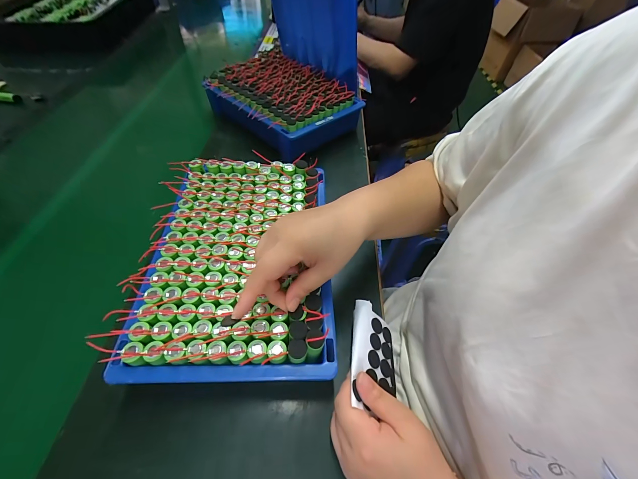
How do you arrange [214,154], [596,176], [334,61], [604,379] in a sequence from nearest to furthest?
[604,379]
[596,176]
[214,154]
[334,61]

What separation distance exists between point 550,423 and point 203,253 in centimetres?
32.2

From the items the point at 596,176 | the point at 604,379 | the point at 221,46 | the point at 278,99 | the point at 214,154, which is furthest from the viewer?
the point at 221,46

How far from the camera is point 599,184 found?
0.599ft

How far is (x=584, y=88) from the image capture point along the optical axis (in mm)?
197

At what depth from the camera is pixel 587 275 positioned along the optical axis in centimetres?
17.9

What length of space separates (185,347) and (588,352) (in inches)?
11.75

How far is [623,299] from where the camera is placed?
16.5 cm

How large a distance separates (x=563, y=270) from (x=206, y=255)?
0.318 m

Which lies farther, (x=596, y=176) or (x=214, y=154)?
(x=214, y=154)

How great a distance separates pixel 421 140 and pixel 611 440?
3.735 feet

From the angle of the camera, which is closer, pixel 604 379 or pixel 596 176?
pixel 604 379

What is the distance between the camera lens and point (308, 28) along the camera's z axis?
662 mm

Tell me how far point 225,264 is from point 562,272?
0.966 ft

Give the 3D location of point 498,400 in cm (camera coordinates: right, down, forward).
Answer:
(12.9, 11.6, 19.8)

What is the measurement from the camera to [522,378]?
189 millimetres

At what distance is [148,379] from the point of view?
9.54 inches

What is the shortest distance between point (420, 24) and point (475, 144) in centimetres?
73.0

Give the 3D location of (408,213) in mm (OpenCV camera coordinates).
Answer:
(105, -31, 323)

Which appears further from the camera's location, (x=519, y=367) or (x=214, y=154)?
(x=214, y=154)

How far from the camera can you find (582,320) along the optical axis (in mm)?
176

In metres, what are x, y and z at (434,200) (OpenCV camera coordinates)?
(0.146, -0.050, 0.348)

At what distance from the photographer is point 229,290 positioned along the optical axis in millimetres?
287
